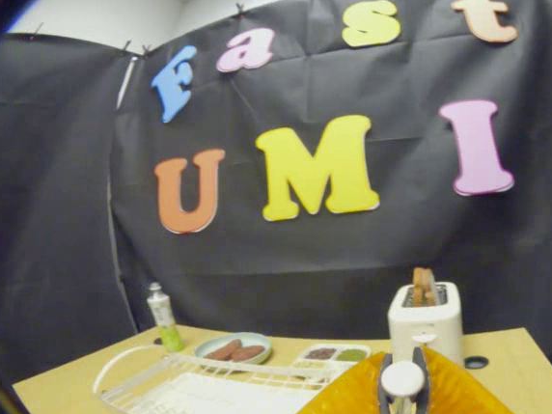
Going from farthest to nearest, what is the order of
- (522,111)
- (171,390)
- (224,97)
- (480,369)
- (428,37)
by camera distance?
(224,97) → (428,37) → (522,111) → (171,390) → (480,369)

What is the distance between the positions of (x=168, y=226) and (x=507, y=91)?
119.7 centimetres

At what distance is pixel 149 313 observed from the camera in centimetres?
117.2

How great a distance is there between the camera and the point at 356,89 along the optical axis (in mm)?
838

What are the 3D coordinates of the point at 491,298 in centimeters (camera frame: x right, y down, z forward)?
(53.7, 27.6, 62.5)

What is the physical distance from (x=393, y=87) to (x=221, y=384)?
0.945 m

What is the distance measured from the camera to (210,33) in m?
1.123

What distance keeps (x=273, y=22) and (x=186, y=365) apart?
124.0 cm

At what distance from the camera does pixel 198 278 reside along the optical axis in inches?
40.88

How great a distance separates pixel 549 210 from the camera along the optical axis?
0.566 meters

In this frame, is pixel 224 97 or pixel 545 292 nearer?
pixel 545 292

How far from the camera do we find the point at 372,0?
0.848 metres

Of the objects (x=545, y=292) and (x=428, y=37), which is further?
(x=428, y=37)

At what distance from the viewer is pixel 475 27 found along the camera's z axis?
68.3cm

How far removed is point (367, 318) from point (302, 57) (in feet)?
3.087

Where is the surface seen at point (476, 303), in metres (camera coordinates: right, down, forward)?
(0.499, 0.291, 0.643)

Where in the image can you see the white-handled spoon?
(401, 381)

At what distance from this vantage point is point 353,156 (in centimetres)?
82.5

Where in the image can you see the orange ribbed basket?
[358, 405]

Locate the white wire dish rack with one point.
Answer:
(202, 402)
